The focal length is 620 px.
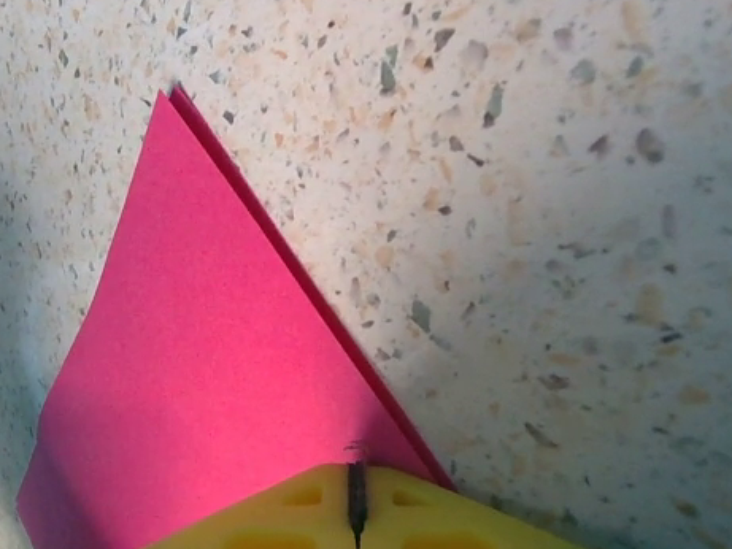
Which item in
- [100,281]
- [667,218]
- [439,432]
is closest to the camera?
[667,218]

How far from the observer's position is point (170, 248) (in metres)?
0.123

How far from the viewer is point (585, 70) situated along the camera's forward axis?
2.50 inches

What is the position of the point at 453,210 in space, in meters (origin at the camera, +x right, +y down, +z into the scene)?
(0.011, -0.008, 0.077)

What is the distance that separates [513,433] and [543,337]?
1.4 cm

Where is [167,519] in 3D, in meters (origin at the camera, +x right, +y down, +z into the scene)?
(-0.046, 0.057, 0.144)

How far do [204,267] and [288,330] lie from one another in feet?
0.081

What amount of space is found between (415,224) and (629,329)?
0.029m

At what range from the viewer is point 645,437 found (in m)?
0.066

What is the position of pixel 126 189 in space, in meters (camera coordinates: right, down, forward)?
(-0.051, -0.018, 0.131)

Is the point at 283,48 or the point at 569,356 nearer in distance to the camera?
the point at 569,356

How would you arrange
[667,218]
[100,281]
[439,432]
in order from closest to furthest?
[667,218], [439,432], [100,281]

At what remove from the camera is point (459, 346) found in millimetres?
80

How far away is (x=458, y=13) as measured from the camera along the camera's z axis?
0.236 feet

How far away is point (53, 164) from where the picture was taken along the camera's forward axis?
6.11 inches

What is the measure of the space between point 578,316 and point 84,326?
0.427 ft

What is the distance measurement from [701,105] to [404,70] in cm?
3.5

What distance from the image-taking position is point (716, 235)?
5.8 centimetres

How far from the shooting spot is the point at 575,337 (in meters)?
0.069

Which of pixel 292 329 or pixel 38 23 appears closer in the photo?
pixel 292 329

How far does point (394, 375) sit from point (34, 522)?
7.48 inches

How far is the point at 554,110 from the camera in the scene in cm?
6.6
